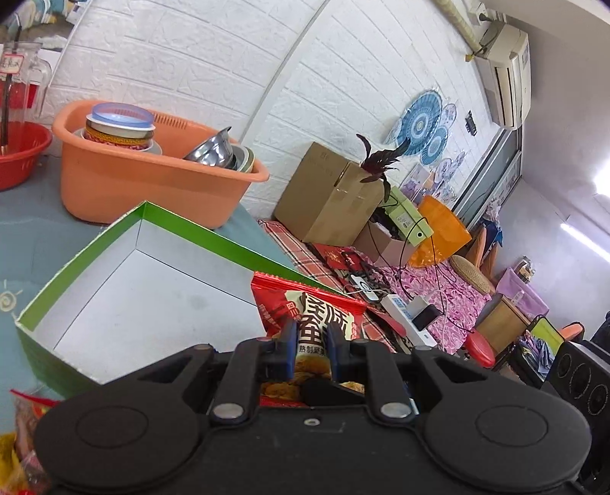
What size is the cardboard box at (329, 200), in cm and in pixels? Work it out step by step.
Real span ≈ 24.6 cm
Opposite edges: (306, 241), (352, 161)
Apparent span = √((352 - 306)² + (241 - 161)²) = 92 px
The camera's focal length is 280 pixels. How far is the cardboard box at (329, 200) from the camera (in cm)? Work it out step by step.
Depth = focal length × real span / apparent span = 280 × 24.6 / 92 = 74.9 cm
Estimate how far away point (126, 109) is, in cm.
29.8
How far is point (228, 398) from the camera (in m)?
0.06
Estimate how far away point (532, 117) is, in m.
1.42
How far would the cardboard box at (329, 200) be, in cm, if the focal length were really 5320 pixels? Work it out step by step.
Depth = focal length × real span / apparent span = 5320 × 24.6 / 92 = 1422.5 cm
